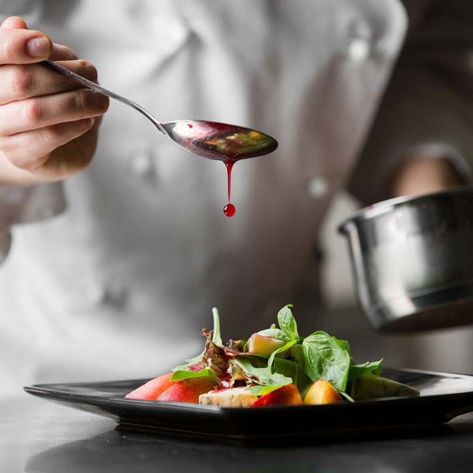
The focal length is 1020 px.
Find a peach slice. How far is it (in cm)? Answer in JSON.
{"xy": [188, 389], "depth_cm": 54.2}
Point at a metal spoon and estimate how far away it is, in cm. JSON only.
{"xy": [193, 129], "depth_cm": 61.9}
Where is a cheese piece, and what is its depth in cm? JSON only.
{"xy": [228, 398], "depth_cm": 50.3}
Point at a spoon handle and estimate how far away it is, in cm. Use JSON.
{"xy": [101, 90], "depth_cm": 59.7}
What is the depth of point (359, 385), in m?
0.54
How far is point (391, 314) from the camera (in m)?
0.77
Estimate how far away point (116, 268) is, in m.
0.92
